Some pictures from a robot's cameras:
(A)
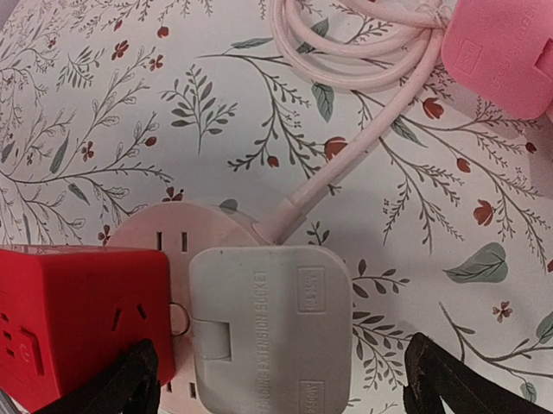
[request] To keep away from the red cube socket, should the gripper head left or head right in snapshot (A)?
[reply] right
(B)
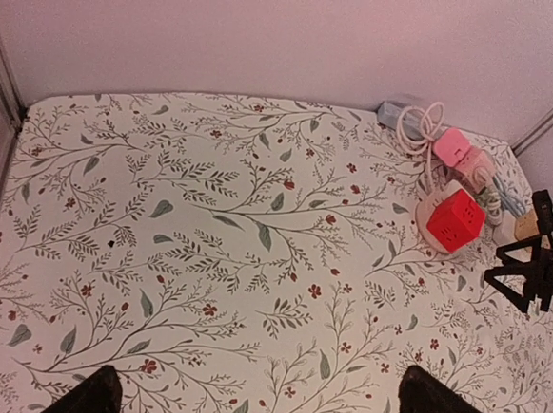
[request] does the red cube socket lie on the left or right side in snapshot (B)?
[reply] right
